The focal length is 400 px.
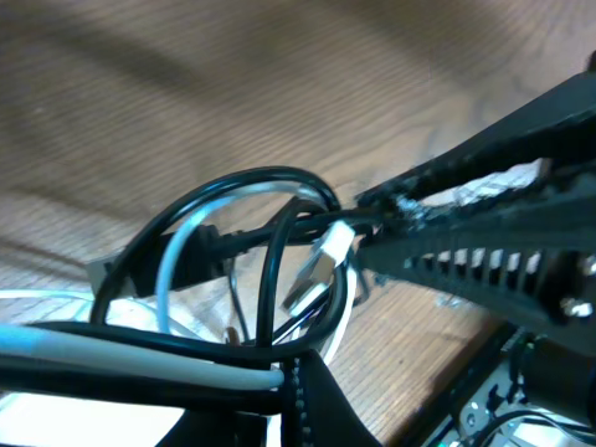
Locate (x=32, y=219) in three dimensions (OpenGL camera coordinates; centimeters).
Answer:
(-13.5, 0.2, -19.6)

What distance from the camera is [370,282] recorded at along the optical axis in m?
0.321

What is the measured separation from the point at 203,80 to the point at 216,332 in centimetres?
15.7

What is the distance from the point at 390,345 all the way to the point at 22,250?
0.884 ft

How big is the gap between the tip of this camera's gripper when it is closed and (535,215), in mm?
73

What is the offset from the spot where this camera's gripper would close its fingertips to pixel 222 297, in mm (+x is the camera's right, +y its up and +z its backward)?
(-41, -13, -158)

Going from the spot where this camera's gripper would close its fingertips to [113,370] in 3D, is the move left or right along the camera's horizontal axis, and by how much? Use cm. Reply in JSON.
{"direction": "left", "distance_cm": 2.5}

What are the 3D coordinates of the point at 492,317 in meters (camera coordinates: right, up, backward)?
(0.189, -0.092, -0.405)

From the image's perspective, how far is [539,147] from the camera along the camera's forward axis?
0.398 feet

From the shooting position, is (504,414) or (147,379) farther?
(504,414)

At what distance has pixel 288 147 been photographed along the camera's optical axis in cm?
27.8

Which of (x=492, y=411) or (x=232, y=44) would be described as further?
(x=492, y=411)

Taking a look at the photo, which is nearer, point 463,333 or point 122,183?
point 122,183

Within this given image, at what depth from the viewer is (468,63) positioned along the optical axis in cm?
38.1

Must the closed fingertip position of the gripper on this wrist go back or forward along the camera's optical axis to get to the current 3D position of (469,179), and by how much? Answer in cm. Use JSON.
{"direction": "forward", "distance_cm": 3.6}

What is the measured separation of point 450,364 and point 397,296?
95 millimetres

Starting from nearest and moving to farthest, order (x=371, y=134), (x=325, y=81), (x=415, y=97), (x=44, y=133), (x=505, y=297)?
(x=505, y=297), (x=44, y=133), (x=325, y=81), (x=371, y=134), (x=415, y=97)

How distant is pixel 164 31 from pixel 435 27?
240mm

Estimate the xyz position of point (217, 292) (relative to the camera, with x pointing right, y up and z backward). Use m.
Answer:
(-0.051, -0.043, -0.252)

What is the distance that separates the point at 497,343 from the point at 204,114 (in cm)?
33.1

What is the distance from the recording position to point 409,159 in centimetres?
34.1

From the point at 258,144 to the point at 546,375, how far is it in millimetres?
307

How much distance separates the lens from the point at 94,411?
8.40 inches

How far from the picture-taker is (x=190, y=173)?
0.791 ft

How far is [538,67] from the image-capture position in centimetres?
44.3

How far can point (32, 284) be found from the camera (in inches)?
7.75

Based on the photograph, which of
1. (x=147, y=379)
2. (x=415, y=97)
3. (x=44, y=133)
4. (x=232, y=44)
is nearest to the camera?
(x=147, y=379)
